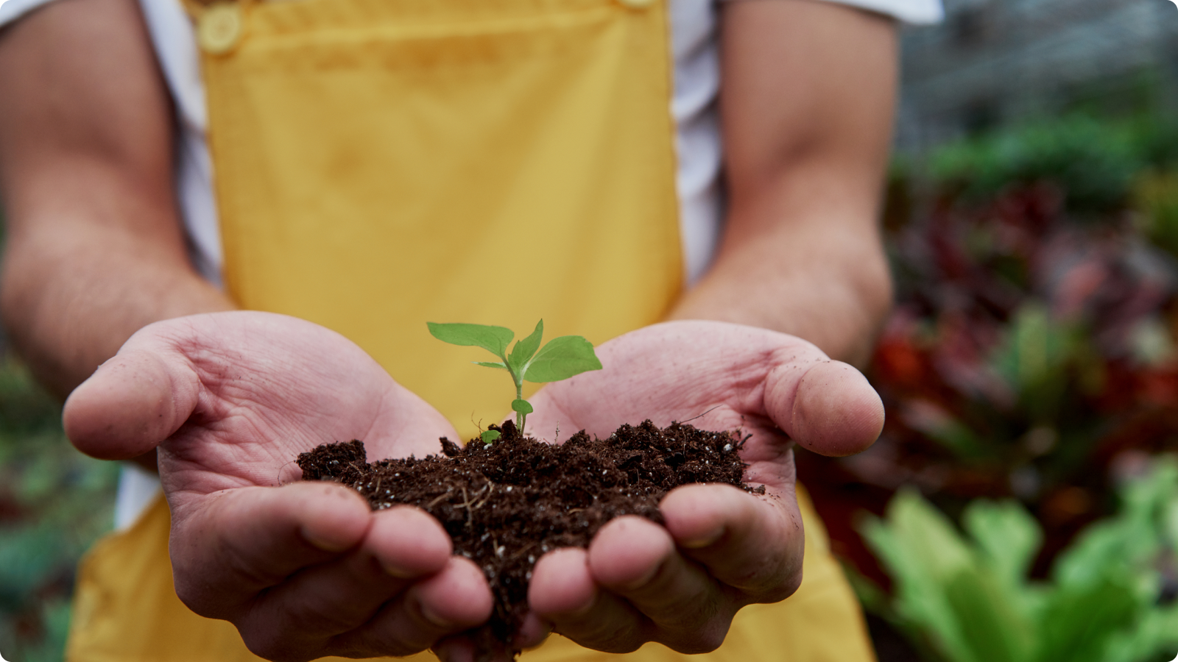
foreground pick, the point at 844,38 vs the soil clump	soil clump
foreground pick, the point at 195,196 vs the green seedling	green seedling
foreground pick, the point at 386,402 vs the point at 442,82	point at 386,402
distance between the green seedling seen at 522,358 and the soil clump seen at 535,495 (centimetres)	4.4
